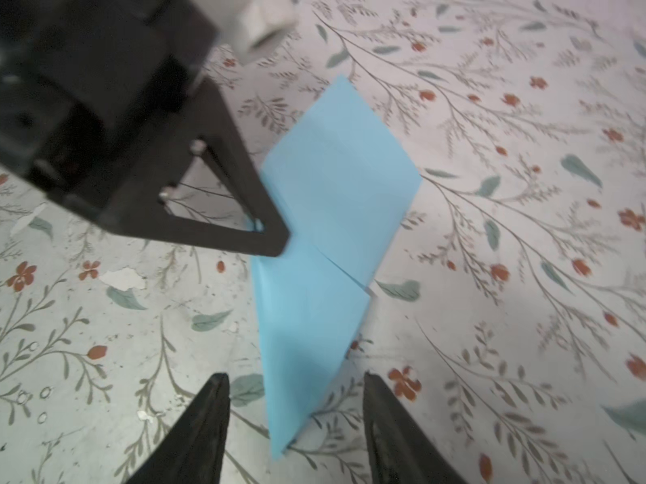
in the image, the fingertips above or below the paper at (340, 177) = below
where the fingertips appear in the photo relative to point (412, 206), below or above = below
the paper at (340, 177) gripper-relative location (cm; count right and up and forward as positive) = +3.0, +4.1, +10.9
